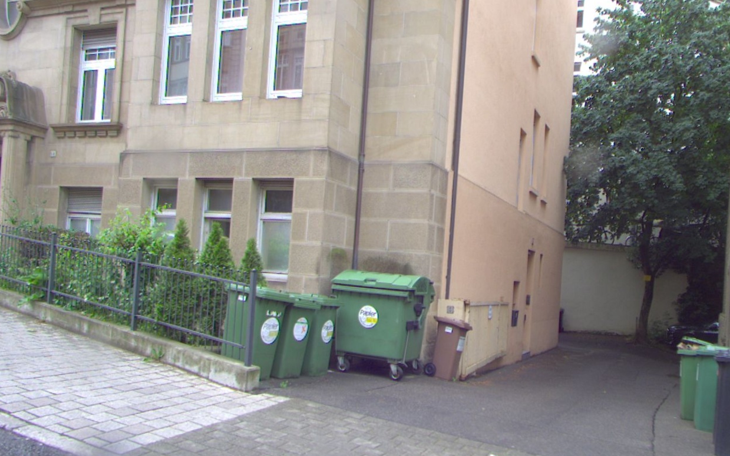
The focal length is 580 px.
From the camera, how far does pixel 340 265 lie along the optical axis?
9126 millimetres

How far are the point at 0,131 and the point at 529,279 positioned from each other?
41.0 ft

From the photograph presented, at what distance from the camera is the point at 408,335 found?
8.03 metres

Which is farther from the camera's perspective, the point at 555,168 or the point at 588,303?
the point at 588,303

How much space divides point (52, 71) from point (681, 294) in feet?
77.5

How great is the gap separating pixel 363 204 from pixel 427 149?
1.35 m

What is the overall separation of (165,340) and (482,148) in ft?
22.4

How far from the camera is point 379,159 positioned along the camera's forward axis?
954cm

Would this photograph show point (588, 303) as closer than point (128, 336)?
No

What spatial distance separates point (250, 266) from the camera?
8005 mm

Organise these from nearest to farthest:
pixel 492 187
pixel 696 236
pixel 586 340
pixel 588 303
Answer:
1. pixel 492 187
2. pixel 696 236
3. pixel 586 340
4. pixel 588 303

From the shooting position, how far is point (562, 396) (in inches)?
347

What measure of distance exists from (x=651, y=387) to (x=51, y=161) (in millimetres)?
13254

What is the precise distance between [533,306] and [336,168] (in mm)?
8898

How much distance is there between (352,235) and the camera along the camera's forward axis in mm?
9388

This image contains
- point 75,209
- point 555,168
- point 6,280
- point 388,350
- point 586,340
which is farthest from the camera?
point 586,340

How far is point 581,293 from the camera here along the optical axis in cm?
2606

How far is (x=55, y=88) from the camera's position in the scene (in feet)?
43.5

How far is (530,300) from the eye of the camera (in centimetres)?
1551

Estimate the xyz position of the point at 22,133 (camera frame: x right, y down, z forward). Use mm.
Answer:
(-6787, -1780, 12886)

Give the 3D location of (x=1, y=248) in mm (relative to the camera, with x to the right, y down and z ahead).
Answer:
(-6871, 428, 12185)

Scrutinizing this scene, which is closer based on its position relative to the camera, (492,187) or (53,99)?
(492,187)

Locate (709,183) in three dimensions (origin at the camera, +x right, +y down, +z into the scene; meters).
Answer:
(10.73, -1.38, 17.06)
